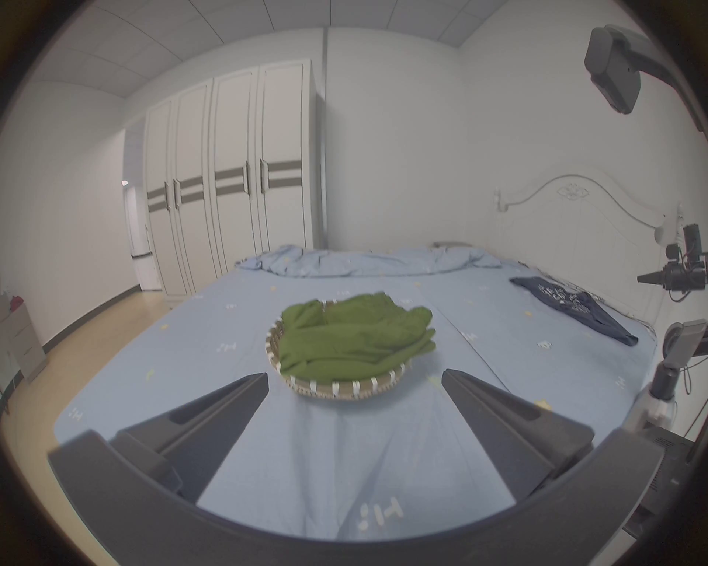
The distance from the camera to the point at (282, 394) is twelve inches.
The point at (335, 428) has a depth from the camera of ten inches.
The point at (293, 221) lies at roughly fifty-two inches from the camera.
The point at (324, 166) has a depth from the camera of sixty-four inches.
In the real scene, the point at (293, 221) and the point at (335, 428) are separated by fifty-two inches, point to point.
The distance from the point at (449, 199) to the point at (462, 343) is seventy-four inches.
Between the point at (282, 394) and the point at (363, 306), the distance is nine inches.
